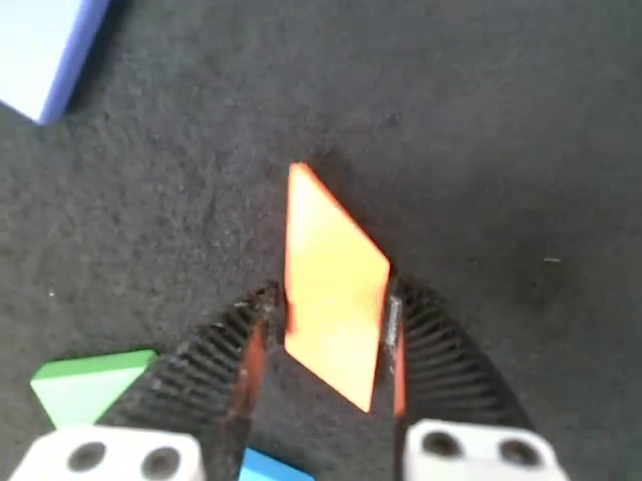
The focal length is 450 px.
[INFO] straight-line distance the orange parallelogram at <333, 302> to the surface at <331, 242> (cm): 1.8
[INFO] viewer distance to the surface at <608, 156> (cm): 10.6
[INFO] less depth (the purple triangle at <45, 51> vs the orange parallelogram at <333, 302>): purple triangle
